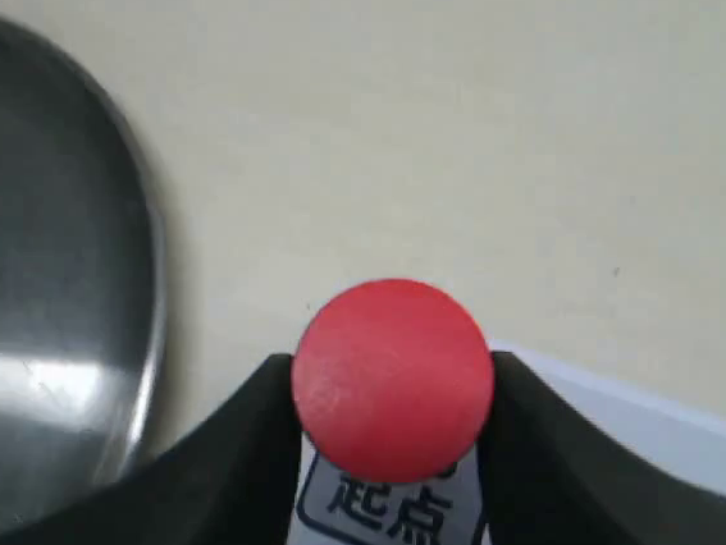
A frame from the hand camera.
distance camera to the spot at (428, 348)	104 mm
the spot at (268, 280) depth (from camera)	217 mm
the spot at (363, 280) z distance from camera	213 mm
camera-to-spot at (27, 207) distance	232 mm
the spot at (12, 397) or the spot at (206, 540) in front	the spot at (206, 540)
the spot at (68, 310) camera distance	217 mm
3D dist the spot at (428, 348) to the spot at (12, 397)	167 mm
